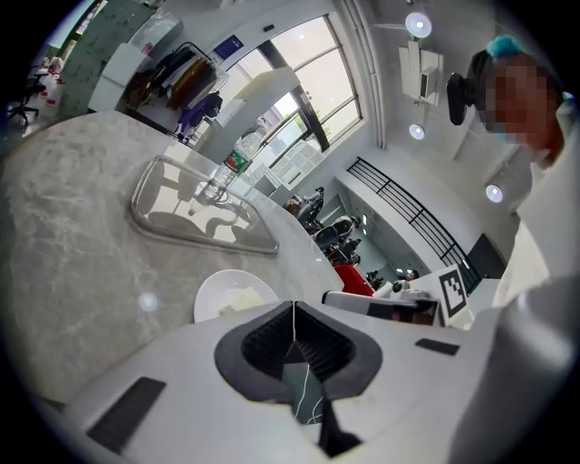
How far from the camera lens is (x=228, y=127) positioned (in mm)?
1252

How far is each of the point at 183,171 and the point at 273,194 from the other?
8.950 ft

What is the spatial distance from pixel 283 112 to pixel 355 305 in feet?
13.55

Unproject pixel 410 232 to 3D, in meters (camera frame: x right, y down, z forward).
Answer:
(3.590, 0.013, 3.387)

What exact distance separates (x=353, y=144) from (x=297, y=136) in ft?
7.12

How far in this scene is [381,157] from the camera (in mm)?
4312

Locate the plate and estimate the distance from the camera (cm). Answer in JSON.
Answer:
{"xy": [233, 292], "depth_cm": 18.6}

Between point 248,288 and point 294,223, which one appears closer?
point 248,288

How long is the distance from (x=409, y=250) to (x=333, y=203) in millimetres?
3399

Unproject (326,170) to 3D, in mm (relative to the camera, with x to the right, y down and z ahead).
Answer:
(1207, -2137, 4437)

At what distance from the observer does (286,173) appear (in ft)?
10.86

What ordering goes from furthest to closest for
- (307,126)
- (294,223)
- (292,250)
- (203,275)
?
(307,126), (294,223), (292,250), (203,275)

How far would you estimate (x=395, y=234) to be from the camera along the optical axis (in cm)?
377.4

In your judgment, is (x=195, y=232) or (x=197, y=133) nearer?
(x=195, y=232)

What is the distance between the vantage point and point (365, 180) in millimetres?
4500

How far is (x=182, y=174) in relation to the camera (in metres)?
0.28

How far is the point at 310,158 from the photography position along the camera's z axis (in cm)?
302.1

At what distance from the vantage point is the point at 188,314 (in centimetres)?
11.7
